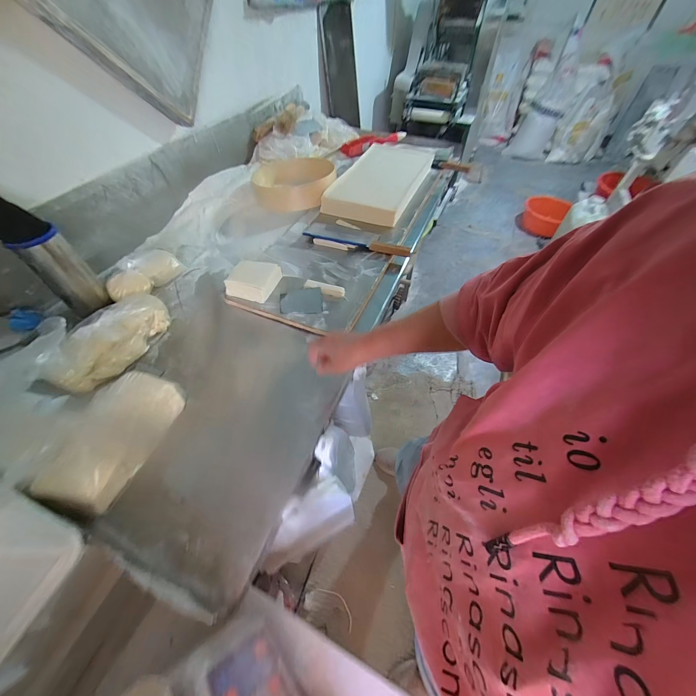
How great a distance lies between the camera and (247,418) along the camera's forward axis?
0.586 metres

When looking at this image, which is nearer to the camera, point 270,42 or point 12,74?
point 12,74

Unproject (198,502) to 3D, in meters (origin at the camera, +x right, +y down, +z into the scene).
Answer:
(-0.247, 0.256, 0.490)

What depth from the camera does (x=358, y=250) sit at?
2.917 feet

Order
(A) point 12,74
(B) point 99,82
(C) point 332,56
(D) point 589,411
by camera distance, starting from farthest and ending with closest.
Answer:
(C) point 332,56 > (B) point 99,82 > (A) point 12,74 > (D) point 589,411

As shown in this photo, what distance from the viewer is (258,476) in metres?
0.528

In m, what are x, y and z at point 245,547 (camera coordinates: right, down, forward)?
(-0.156, 0.303, 0.449)

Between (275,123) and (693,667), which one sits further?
(275,123)

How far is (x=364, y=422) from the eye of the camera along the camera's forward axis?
821mm

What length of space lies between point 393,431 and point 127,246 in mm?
1232

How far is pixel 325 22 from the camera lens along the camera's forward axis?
55.59 inches

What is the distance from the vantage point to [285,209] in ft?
3.327

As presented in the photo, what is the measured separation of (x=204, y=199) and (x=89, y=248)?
0.402 m

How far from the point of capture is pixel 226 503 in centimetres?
49.3

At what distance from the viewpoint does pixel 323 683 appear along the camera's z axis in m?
0.373

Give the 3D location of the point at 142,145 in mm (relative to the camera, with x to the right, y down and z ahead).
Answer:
(-583, -575, 839)

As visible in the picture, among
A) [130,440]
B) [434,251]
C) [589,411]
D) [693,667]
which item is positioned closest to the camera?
[693,667]

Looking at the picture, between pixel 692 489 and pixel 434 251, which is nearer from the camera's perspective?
pixel 692 489

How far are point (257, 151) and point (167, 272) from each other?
0.788 meters

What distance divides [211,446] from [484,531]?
1.635 feet

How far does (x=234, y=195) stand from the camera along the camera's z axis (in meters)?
1.059

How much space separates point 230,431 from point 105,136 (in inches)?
32.96

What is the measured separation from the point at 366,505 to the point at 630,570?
1.194 m
